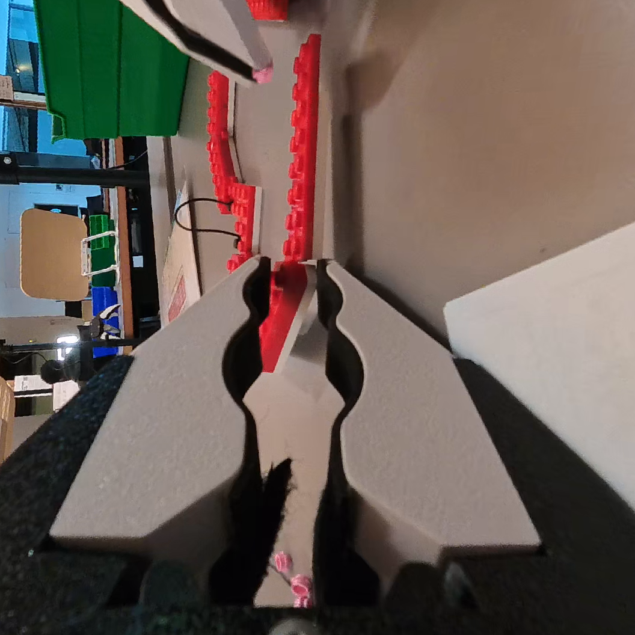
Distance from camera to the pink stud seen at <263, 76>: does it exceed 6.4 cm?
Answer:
Yes.
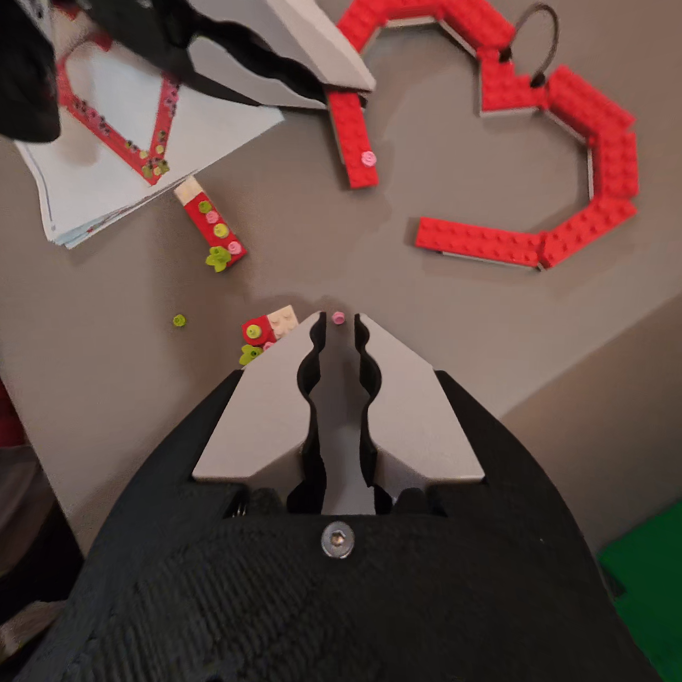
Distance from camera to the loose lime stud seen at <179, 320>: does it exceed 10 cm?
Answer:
Yes.
